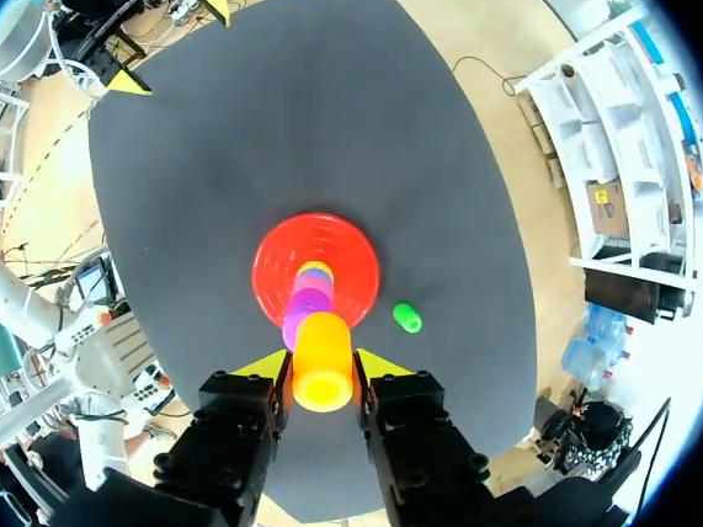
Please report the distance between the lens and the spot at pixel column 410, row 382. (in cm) roughly 8.5 cm
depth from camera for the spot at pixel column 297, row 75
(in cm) roughly 30.9 cm
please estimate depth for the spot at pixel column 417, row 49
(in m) roughly 0.316 m
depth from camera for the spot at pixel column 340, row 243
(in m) roughly 0.329 m
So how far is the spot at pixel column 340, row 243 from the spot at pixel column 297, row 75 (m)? roughly 0.263 m
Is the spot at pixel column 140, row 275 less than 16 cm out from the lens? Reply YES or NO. NO
